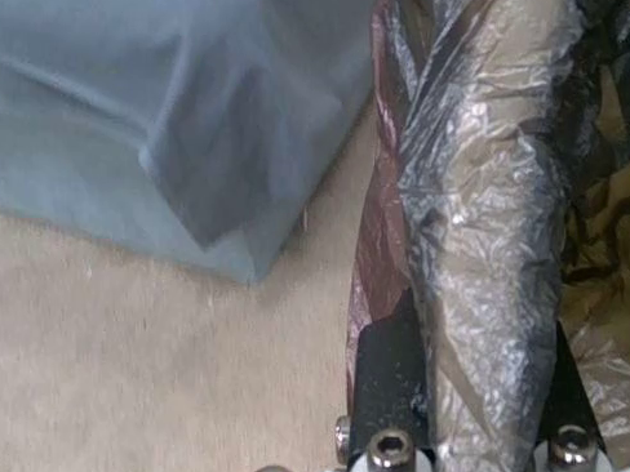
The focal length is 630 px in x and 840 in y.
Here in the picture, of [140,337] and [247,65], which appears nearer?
[247,65]

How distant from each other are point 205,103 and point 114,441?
27.4 cm

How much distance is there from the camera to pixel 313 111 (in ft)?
2.165

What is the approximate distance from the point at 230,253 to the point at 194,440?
6.22 inches

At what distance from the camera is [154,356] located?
0.702 meters

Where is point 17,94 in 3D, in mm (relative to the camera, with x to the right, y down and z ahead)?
(-287, -103, 656)

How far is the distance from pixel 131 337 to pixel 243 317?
0.408 ft

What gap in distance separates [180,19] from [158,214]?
207 millimetres

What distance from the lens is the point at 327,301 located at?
2.302 ft

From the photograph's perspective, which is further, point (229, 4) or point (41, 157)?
point (41, 157)

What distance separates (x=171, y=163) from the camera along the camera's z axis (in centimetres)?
57.4

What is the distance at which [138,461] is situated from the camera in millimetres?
631

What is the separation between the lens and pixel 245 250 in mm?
691

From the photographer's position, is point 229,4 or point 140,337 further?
point 140,337

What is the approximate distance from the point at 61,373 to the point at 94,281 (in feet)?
0.329

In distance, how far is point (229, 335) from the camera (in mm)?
698

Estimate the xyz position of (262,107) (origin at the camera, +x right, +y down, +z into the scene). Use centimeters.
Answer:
(-4.7, -9.0, 60.4)

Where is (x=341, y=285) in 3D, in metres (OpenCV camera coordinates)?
(0.031, 0.042, 0.706)

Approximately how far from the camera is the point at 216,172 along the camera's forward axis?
59.8 centimetres

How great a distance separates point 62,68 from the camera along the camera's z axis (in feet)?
1.992

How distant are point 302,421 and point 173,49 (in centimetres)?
28.2
